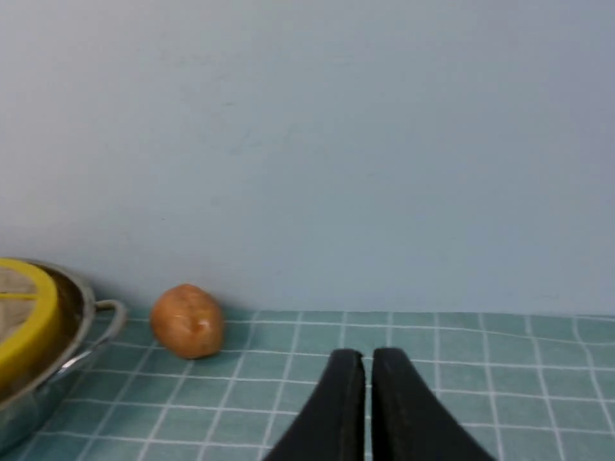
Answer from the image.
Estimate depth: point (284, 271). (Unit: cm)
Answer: 58.6 centimeters
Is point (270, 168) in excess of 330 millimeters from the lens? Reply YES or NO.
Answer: YES
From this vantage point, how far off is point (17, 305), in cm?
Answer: 50.2 centimeters
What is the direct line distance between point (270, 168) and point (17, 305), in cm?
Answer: 24.0 centimeters
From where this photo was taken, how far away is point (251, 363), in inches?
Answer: 21.4 inches
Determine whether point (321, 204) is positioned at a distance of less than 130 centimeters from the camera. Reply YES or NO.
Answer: YES
